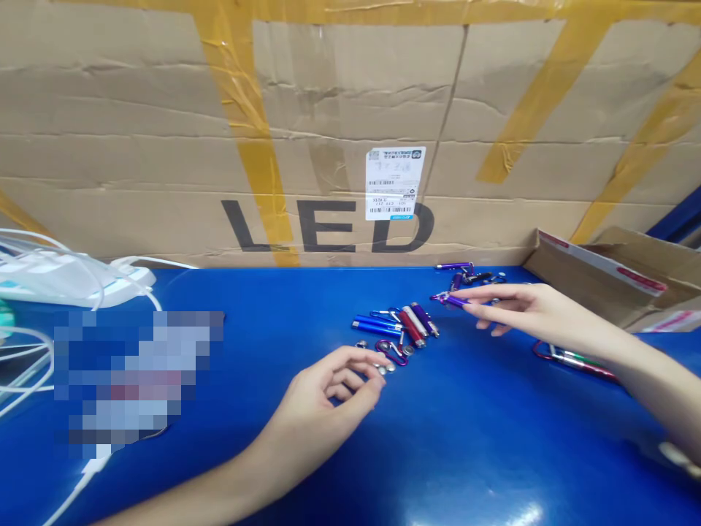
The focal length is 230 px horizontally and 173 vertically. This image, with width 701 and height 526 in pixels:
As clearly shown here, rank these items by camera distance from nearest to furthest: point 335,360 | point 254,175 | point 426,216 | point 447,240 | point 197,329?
1. point 335,360
2. point 197,329
3. point 254,175
4. point 426,216
5. point 447,240

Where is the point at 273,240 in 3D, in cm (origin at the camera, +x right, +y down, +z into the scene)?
(-13.4, -5.2, 40.1)

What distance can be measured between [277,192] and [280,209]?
0.034 meters

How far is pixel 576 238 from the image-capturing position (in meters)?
0.409

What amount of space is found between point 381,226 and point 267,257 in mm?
222

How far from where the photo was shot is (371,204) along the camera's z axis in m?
0.351

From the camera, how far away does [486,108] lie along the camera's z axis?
0.837ft

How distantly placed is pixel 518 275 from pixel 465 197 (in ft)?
0.741

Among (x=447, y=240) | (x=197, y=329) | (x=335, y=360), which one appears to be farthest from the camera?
(x=447, y=240)

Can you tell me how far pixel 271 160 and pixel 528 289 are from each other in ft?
1.160

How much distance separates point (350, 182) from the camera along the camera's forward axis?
0.326m

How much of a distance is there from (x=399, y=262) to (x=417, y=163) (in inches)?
8.65

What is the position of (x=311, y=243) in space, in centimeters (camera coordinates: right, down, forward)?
(-6.9, -4.5, 40.6)

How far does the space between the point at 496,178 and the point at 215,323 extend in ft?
1.544

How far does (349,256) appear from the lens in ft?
1.403

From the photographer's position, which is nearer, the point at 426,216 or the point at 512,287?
the point at 512,287

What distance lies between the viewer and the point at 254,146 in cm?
28.9

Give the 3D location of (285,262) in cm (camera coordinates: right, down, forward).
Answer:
(-12.3, -0.3, 44.0)

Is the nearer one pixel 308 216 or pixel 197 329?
pixel 197 329

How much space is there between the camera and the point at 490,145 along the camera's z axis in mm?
287

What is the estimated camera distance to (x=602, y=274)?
297mm

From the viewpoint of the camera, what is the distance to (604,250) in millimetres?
398

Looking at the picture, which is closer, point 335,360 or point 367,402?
point 367,402
